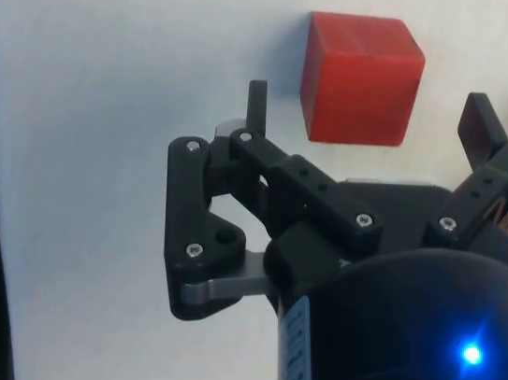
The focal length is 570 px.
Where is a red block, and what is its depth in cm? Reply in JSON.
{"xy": [365, 61], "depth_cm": 25.7}
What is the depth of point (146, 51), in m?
0.299
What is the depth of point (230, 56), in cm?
30.4
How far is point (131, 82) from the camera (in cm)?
30.8
